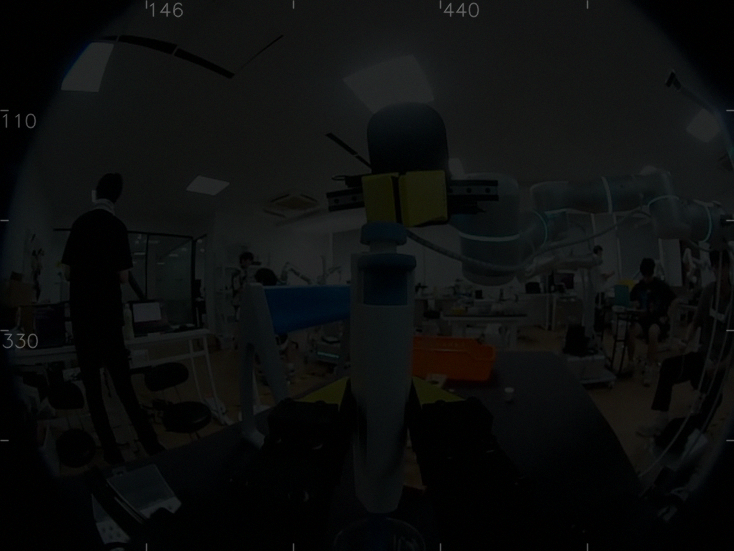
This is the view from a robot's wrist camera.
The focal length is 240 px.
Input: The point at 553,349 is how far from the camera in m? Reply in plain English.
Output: The image puts the point at 553,349 at a depth of 2.77 metres.
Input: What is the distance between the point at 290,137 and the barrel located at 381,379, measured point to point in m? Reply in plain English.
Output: Measured in 3D, the distance from the point at 290,137 to the barrel located at 381,379 is 2.83 metres.
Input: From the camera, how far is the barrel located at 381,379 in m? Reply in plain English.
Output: The barrel located at 381,379 lies at roughly 0.09 metres from the camera.
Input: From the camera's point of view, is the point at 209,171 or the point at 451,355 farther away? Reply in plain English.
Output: Between the point at 451,355 and the point at 209,171, the more distant from the lens is the point at 209,171.
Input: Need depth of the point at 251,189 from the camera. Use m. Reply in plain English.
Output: In camera coordinates, the point at 251,189 has a depth of 3.33 metres.
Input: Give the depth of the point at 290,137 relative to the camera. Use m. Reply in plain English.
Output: Looking through the camera, the point at 290,137 is about 2.16 metres away.
